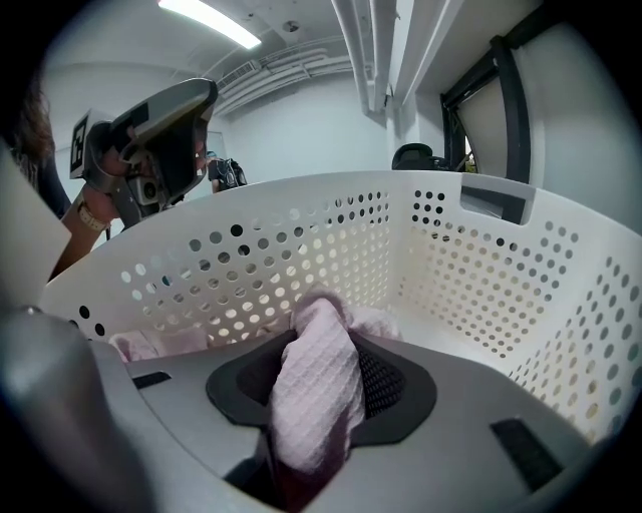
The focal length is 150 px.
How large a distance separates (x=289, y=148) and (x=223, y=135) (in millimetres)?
1601

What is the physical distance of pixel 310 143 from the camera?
224.8 centimetres

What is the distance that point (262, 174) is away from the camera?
2728mm

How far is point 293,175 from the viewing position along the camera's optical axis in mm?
2609

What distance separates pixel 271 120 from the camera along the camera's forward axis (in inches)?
84.69

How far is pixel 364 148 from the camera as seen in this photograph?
6.837ft

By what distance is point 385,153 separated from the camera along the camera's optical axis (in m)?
2.036

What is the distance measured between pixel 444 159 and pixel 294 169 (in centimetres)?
258.2

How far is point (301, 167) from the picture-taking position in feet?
8.190

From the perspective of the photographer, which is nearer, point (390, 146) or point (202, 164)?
point (202, 164)

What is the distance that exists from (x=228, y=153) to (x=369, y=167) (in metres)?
2.963

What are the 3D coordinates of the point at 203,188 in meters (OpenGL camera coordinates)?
(-2.103, 1.231, -2.149)

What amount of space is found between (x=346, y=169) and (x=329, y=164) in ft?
1.012

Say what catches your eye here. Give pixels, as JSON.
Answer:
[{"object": "basket wall", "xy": [482, 271]}]

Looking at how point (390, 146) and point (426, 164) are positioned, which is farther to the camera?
point (390, 146)

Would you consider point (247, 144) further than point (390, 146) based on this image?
Yes

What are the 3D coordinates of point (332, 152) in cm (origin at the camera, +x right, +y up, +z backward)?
(19.1, 177.5, -224.4)

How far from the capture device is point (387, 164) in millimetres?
2115
